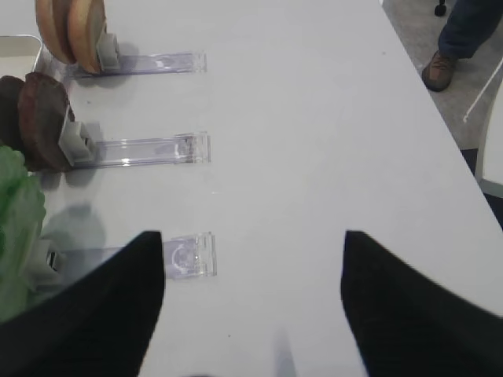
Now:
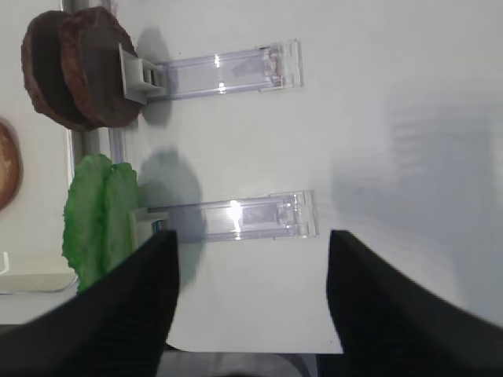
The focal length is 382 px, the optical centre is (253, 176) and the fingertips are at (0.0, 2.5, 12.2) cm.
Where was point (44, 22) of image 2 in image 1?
[6, 82]
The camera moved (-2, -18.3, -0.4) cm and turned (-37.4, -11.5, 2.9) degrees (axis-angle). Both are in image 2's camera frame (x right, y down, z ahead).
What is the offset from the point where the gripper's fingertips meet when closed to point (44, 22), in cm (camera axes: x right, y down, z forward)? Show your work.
In image 1: (6, 82)
Lens distortion: small
With the camera's turn undone = (6, 82) rotated by (37.4, 11.5, -2.9) degrees = (6, -234)
Shift in y = -234 - 22 = -256 px
Pixels from centre = -234 - 176 = -410 px
Depth = (focal length × move down - pixels from centre × move ahead) / shift = (382 × (-18.3) - (-410) × (-0.4)) / (-256) = (-6990.6 - 164) / (-256) = -7154.6 / (-256) = 27.9 cm
Right of the camera ≈ -15.1 cm
Down from the camera ≈ -11.1 cm
Offset = (right, down, depth) - fingertips = (-15.1, -11.1, 27.9) - (0.0, 2.5, 12.2) = (-15.1, -13.6, 15.7) cm
Between the fingers? no
